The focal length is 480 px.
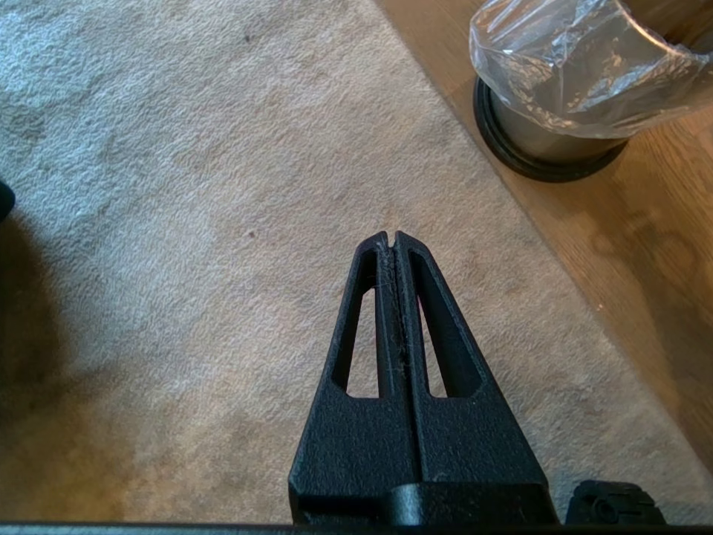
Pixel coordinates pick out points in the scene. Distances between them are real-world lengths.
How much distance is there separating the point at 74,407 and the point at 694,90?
774mm

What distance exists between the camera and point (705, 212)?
2.291 ft

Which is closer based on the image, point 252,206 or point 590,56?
point 590,56

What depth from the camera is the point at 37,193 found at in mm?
665

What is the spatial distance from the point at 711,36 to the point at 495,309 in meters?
0.374

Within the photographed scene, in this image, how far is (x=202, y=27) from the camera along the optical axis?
69.8 centimetres

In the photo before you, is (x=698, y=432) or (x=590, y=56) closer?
(x=590, y=56)

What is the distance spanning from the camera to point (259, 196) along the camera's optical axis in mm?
675

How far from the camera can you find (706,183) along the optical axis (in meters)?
0.703

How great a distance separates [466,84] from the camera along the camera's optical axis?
0.703m

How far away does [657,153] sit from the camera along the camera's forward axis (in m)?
0.704

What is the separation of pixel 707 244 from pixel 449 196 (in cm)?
37.4

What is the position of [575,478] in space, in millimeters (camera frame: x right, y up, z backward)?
(297, -285, -653)

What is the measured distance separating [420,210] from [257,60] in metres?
0.316

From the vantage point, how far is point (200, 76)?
2.264 feet

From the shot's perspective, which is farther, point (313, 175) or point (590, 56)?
point (313, 175)

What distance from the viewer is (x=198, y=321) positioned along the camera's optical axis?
656 mm

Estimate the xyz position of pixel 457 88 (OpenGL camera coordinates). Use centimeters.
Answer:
(14.5, 25.4, -70.0)

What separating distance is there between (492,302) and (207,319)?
390 millimetres

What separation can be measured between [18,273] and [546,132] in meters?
0.714

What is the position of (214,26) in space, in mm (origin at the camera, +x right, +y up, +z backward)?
(-204, 345, -699)
